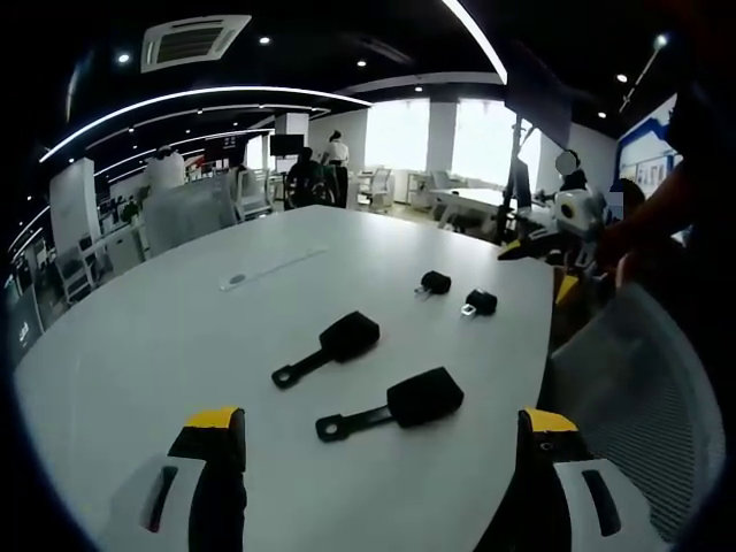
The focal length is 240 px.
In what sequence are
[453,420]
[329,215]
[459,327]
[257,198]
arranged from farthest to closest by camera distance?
[257,198] → [329,215] → [459,327] → [453,420]

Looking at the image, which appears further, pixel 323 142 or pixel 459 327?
pixel 323 142

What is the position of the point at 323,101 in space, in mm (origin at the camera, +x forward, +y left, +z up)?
(4523, 1384, 4717)

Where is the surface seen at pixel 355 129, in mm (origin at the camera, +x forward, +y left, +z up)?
(4684, 554, 3777)

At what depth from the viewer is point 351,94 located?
420.4 centimetres

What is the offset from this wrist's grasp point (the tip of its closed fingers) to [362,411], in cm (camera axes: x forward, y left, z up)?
(13.5, 2.3, -7.3)

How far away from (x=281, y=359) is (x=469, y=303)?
0.33 m

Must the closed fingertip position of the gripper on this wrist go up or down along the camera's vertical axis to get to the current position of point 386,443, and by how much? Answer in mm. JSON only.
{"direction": "down", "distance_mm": 95}

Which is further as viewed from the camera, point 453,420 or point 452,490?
point 453,420

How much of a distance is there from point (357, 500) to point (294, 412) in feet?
0.40

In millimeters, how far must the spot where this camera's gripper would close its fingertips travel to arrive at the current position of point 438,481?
147

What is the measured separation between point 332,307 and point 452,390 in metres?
0.25

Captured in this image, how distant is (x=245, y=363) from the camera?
29.4 centimetres

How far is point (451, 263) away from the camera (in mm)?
606

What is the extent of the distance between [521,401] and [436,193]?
2.16 m

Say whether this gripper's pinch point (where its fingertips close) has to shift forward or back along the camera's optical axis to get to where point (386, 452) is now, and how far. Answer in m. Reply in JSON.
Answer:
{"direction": "forward", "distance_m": 0.092}

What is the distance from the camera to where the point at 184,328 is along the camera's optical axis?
336 millimetres

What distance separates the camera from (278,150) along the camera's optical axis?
297.2 centimetres

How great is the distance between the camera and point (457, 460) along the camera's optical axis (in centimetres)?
19.7

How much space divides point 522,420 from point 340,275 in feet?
1.54

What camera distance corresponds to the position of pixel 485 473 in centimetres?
18.0

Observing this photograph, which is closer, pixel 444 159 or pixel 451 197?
pixel 451 197

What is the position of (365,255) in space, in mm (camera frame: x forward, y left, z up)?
(623, 38, 97)

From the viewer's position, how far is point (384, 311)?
41.9 cm

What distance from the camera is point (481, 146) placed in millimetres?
3523

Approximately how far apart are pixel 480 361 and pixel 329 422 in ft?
0.72

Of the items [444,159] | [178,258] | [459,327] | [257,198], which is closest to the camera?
[459,327]
